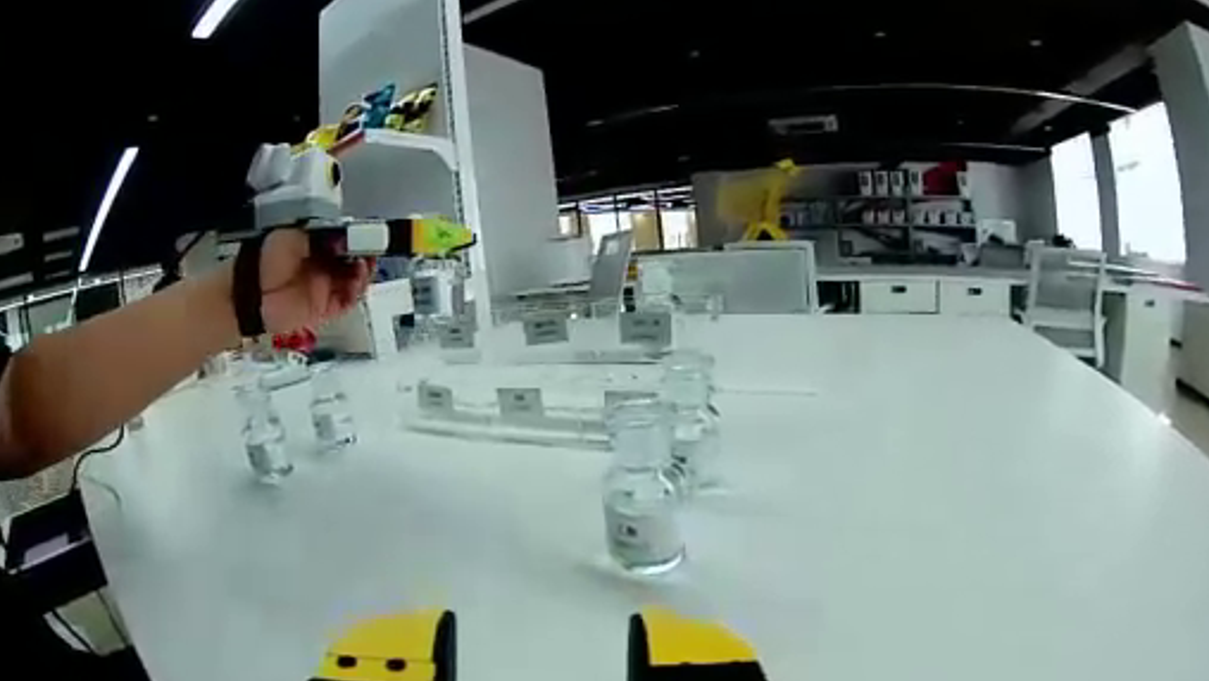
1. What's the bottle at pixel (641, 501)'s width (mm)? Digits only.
36
